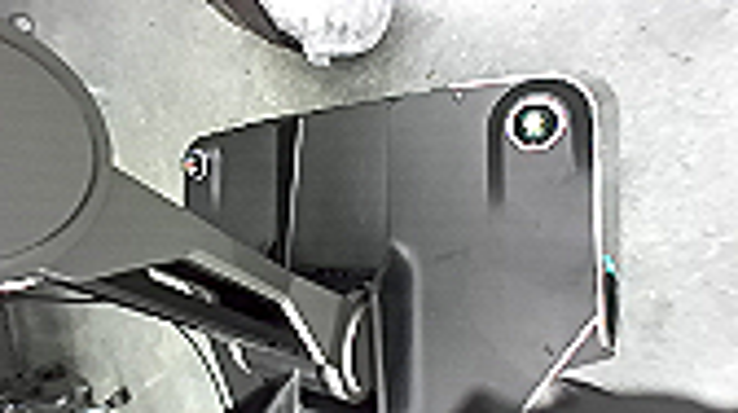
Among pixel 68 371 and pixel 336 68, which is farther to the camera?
pixel 68 371

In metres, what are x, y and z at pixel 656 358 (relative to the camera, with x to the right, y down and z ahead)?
(0.434, 0.228, 0.595)

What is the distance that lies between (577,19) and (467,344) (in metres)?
0.52

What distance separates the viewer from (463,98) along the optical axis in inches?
17.41

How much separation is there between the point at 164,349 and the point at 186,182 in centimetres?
87.7

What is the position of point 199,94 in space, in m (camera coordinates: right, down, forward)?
(-0.445, -0.298, 1.051)

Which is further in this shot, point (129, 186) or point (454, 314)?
point (454, 314)

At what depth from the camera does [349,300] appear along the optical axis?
1.463 ft

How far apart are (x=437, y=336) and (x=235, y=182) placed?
0.39 m

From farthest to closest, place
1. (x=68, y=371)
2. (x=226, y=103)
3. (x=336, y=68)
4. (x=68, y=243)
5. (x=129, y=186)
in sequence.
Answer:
(x=68, y=371) → (x=226, y=103) → (x=336, y=68) → (x=129, y=186) → (x=68, y=243)

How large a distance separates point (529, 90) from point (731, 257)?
0.41 meters

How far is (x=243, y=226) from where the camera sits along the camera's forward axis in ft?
2.05

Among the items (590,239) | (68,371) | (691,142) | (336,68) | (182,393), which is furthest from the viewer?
(68,371)

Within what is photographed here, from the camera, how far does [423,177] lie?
0.46m

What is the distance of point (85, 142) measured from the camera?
206 mm

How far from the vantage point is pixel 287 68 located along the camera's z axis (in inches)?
34.96

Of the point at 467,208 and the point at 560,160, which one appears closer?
the point at 560,160

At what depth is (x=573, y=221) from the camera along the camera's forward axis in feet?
1.26

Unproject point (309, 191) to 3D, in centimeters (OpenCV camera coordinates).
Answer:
(-8.8, -2.3, 60.0)

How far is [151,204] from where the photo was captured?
251 millimetres

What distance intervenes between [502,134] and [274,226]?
0.35 m

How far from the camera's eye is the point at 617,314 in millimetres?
411

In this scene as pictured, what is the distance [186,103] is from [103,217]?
97.6 cm
